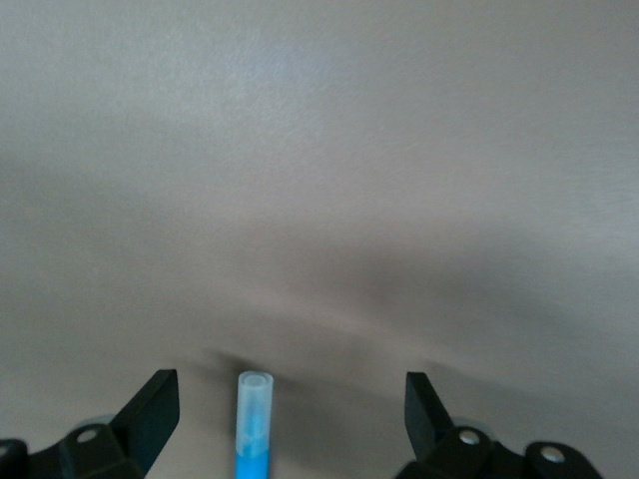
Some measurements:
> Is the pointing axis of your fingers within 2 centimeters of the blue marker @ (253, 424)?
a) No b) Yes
a)
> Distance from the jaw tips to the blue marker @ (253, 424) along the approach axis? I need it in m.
0.006 meters.
